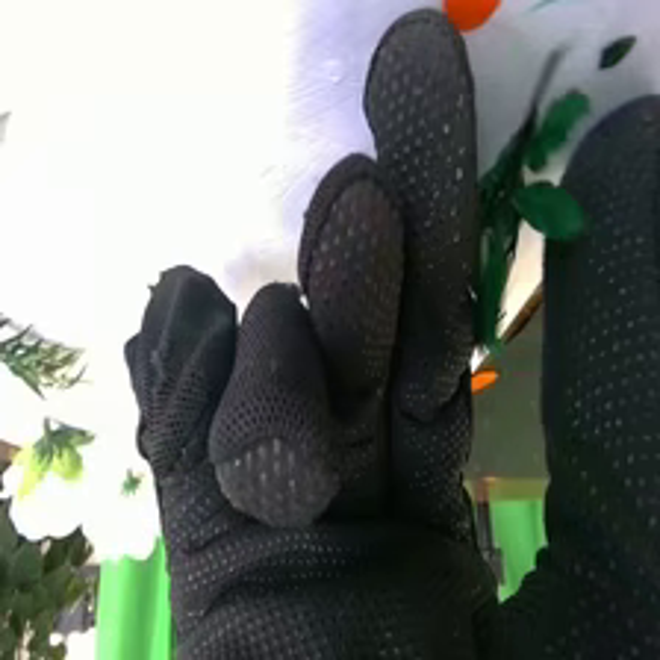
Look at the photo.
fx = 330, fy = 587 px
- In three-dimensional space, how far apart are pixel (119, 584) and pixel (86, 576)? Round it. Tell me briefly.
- They're about 1.8 meters apart.
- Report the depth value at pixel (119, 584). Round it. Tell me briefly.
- Approximately 1.2 meters.
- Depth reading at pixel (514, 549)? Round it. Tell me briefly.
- The camera is 1.3 meters from pixel (514, 549).
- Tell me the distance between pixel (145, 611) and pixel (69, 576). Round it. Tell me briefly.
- I get 1.7 meters.
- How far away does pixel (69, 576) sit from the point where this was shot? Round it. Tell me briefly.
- Around 2.4 meters.
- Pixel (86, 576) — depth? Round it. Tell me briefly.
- It's 2.5 meters away.
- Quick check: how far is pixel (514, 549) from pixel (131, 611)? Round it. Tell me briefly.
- About 1.4 meters, straight-line.
